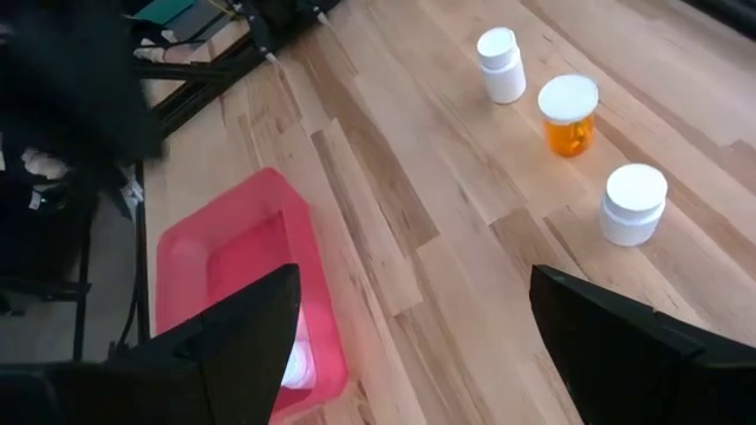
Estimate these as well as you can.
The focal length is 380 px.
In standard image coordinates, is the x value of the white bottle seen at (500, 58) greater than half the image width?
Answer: Yes
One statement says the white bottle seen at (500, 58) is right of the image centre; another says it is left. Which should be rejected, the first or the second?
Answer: The second
